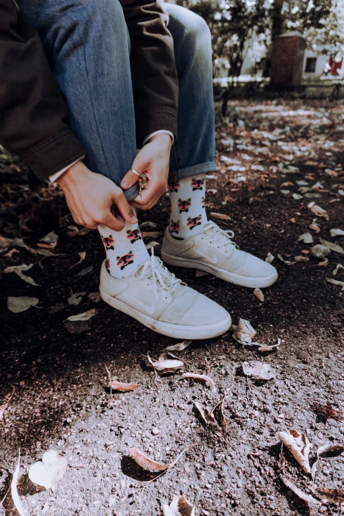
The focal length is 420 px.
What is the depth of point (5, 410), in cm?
73.4
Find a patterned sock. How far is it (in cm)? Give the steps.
Position in the image: (187, 206)
Endpoints: (183, 239), (192, 175)
Size in pixels = √((192 - 183)² + (239 - 175)²) = 65 px
Actual size ≈ 16.0 cm
Depth = focal length · actual size / size in pixels = 420 · 16.0 / 65 = 103.4 cm
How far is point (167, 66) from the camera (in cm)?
84.1
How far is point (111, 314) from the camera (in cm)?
93.9
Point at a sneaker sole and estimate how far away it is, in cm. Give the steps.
Position in the image: (169, 326)
Endpoints: (102, 298), (222, 334)
Size in pixels = √((222 - 102)² + (334 - 298)²) = 125 px
Actual size ≈ 25.6 cm
Depth = focal length · actual size / size in pixels = 420 · 25.6 / 125 = 86.0 cm
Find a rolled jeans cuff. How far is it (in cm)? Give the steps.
Position in the image: (192, 171)
Endpoints: (169, 176), (215, 165)
Size in pixels = √((215 - 169)² + (176 - 165)²) = 47 px
Actual size ≈ 11.5 cm
Depth = focal length · actual size / size in pixels = 420 · 11.5 / 47 = 102.8 cm
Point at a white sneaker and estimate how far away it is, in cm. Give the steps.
Position in the image: (164, 302)
Endpoints: (101, 277), (227, 328)
Size in pixels = √((227 - 101)² + (328 - 277)²) = 136 px
Actual size ≈ 28.8 cm
Depth = focal length · actual size / size in pixels = 420 · 28.8 / 136 = 88.9 cm
